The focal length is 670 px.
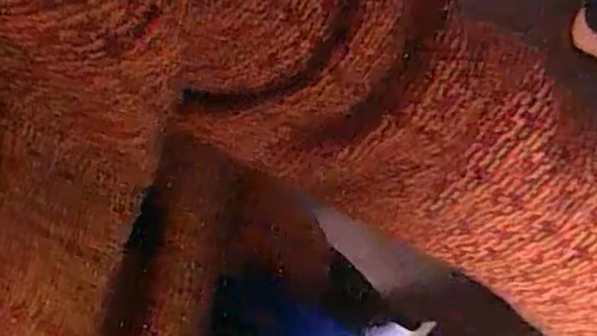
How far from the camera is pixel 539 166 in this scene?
0.980ft

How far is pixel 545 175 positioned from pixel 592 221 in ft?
0.10

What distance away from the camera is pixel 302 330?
0.39 meters

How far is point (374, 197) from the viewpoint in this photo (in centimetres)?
32.0

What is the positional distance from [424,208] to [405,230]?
0.03 m

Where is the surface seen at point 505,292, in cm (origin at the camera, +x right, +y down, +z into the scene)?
(10.2, 6.2, 35.3)

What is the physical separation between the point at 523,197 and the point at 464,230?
0.03 metres

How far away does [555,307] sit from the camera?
1.123 ft

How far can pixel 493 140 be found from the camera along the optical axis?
29.8 cm

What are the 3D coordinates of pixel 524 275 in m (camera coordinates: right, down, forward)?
(0.105, 0.050, 0.333)

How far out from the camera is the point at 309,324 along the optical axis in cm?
38.9

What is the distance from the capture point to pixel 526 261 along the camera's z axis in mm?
325

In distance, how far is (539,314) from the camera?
358mm

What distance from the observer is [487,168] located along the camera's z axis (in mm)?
302

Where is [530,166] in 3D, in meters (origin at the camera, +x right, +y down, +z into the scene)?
(0.098, -0.001, 0.299)
